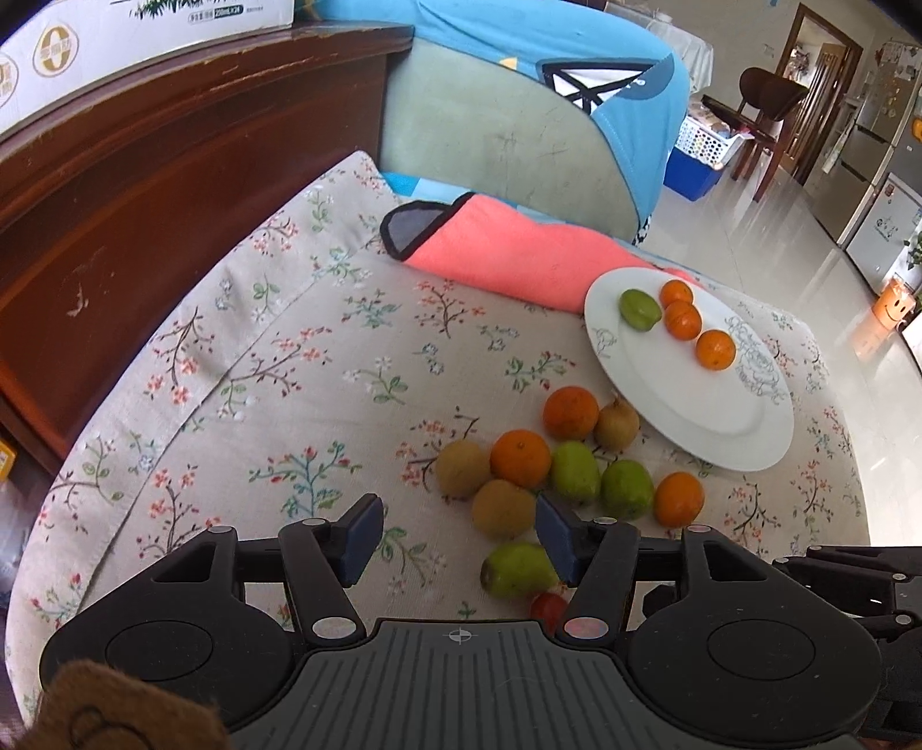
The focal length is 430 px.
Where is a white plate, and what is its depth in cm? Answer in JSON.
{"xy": [731, 417], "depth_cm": 28.0}
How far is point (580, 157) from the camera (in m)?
0.390
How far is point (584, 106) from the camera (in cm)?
34.3
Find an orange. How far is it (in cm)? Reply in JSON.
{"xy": [571, 409], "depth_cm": 23.3}
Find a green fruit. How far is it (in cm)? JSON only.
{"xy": [626, 480], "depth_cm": 20.9}
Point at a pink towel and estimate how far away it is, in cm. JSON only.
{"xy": [475, 240], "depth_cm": 31.5}
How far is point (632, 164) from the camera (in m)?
0.373
